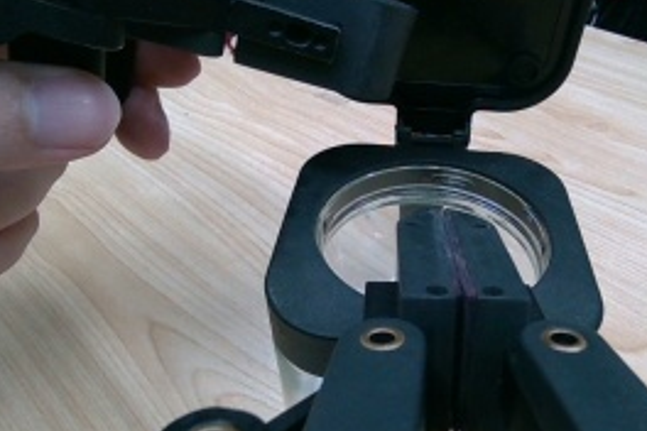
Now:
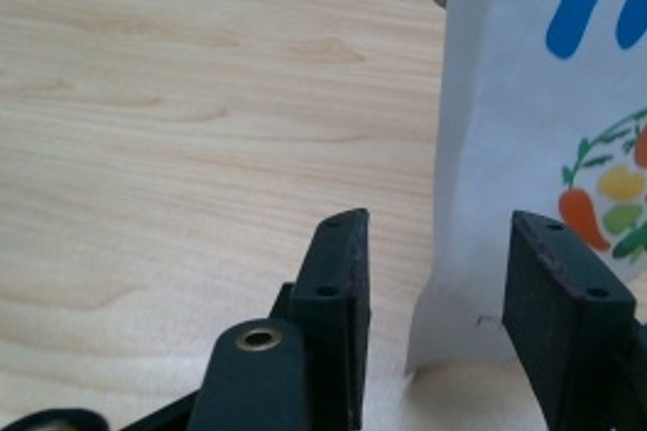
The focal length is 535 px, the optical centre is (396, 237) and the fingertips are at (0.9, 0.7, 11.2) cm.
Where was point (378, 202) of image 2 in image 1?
out of view
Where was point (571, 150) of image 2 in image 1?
out of view
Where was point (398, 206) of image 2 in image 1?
out of view
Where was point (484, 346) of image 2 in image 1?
out of view
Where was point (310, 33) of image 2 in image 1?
out of view
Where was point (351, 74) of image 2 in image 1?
out of view
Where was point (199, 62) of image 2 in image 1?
out of view
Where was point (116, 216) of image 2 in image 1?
[624, 281]
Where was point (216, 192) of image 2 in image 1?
out of view
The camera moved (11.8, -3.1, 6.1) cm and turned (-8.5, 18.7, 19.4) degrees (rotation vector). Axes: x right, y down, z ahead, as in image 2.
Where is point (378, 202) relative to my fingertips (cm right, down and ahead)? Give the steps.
Match in image 1: out of view, so can't triangulate
Depth: about 20.2 cm
Right of the camera = (x - centre x) * depth / focal length = (378 - 396) * 20.2 / 535 = -0.7 cm
Down from the camera = (y - centre y) * depth / focal length = (202 - 237) * 20.2 / 535 = -1.3 cm
From the fingertips = (right, down, depth) - fingertips = (-0.7, -1.3, 20.2) - (0.9, 0.7, 11.2) = (-1.6, -2.0, 9.0) cm
If I closed now, would that point be between the fingertips? no
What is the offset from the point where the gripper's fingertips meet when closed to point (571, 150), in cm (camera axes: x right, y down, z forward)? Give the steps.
Match in image 1: out of view, so can't triangulate
Depth: about 12.8 cm
Right of the camera = (x - centre x) * depth / focal length = (571 - 396) * 12.8 / 535 = 4.2 cm
Down from the camera = (y - centre y) * depth / focal length = (150 - 237) * 12.8 / 535 = -2.1 cm
From the fingertips = (right, down, depth) - fingertips = (4.2, -2.1, 12.8) - (0.9, 0.7, 11.2) = (3.3, -2.8, 1.6) cm
If I closed now, would that point be between the fingertips? no
